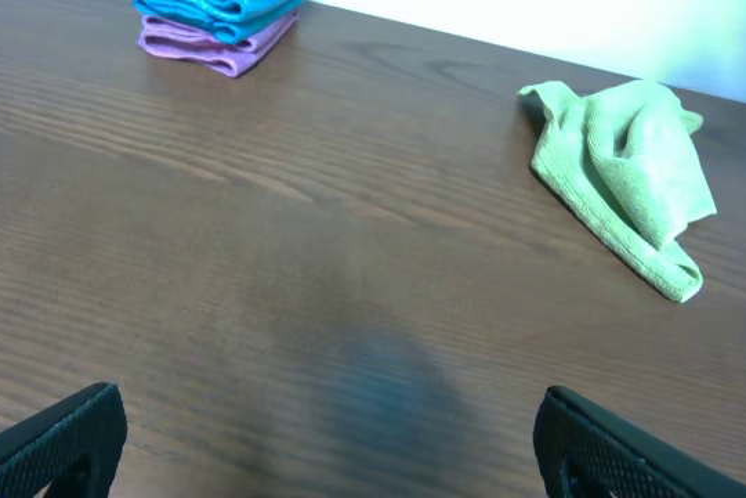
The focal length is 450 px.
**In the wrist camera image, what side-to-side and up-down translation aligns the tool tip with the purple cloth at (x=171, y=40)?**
Left by 14.2 cm, up by 6.4 cm.

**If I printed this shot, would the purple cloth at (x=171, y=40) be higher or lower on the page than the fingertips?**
Higher.

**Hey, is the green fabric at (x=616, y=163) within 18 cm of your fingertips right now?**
No.

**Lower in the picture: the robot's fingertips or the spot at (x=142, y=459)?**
The spot at (x=142, y=459).

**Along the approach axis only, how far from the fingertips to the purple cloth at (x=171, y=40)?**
Approx. 37.8 cm.

